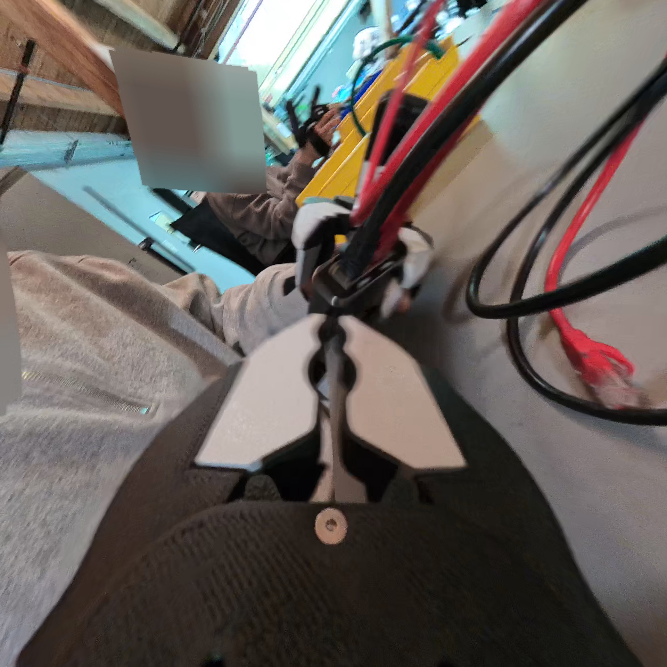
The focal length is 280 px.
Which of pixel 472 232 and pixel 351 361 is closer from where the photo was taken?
pixel 351 361

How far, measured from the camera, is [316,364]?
9.9cm

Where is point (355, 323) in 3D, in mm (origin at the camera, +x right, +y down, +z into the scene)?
(9, -4, 120)

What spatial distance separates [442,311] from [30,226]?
5.139 meters

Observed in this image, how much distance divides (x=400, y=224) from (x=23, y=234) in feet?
17.197

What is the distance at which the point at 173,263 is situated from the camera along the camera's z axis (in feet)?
2.956

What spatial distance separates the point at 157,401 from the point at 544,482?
309 millimetres

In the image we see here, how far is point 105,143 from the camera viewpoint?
156.88 inches

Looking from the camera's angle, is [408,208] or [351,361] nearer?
[351,361]

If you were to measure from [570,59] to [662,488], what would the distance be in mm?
429

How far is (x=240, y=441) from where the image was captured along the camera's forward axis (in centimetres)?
6.9

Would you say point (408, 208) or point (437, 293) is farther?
point (437, 293)

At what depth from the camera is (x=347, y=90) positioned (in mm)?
4605

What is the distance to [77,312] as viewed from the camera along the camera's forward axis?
0.285 meters

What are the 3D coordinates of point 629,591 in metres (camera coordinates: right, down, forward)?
(0.096, 0.084, 0.091)

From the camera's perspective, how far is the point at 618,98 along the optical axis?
21.9cm

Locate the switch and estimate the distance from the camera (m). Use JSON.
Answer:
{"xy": [332, 278], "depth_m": 0.151}

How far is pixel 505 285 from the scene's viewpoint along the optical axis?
0.645 feet
